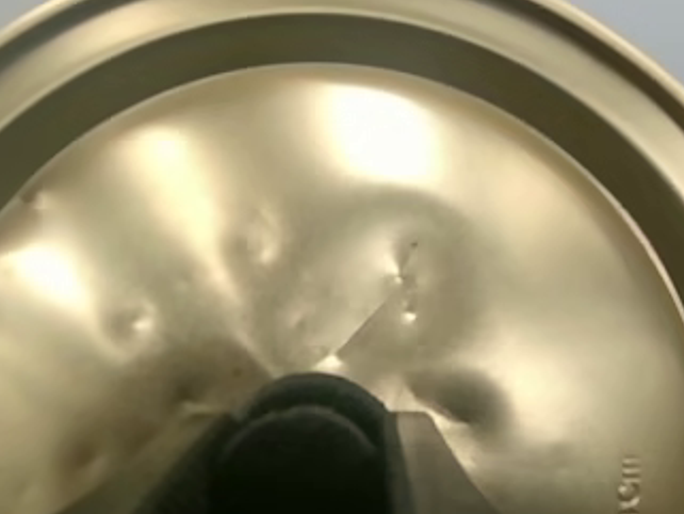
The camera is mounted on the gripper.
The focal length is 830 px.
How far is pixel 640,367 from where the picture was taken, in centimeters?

15.3 cm

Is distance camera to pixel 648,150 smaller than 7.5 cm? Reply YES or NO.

NO

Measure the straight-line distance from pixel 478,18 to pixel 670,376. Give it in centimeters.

7.7 cm

